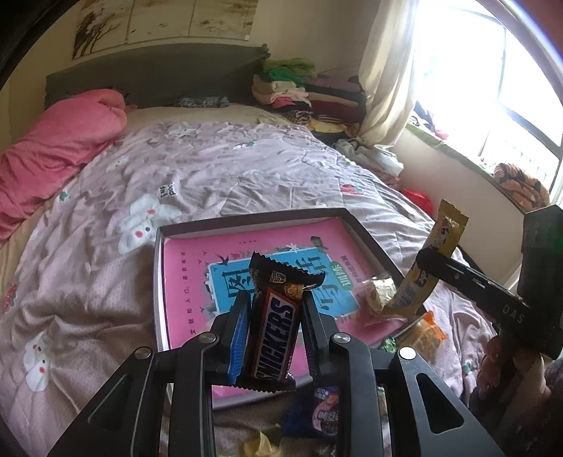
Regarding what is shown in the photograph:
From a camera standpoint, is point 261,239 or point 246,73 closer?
point 261,239

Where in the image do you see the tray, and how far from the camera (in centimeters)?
[157,299], 19.4 centimeters

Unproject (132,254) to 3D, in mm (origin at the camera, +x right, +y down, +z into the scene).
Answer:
(-186, 17, 235)

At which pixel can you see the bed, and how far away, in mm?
[246,169], 519 mm

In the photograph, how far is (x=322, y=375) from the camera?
65mm

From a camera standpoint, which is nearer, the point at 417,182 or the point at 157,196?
the point at 157,196

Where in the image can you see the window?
[493,70]

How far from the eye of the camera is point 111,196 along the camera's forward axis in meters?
0.334

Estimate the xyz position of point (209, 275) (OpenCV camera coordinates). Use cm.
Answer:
(-8.3, 4.2, 25.7)

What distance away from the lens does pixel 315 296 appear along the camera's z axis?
0.257 m

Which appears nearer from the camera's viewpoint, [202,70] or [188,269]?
[188,269]

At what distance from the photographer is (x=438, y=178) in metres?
1.289

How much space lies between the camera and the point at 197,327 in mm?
204

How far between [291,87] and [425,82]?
4.671 feet

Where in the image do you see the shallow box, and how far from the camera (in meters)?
(160,281), 0.226 meters

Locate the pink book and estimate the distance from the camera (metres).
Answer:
[197, 281], 0.245 metres

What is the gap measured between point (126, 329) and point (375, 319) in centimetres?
28.3

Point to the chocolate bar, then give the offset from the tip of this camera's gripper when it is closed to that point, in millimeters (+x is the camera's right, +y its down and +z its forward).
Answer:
(273,330), offset (-2, 11, -27)

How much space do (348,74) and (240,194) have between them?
6.960ft

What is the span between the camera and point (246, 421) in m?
0.137

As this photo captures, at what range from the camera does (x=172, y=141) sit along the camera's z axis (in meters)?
0.597

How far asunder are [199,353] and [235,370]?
0.016m

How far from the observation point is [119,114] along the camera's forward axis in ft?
2.220
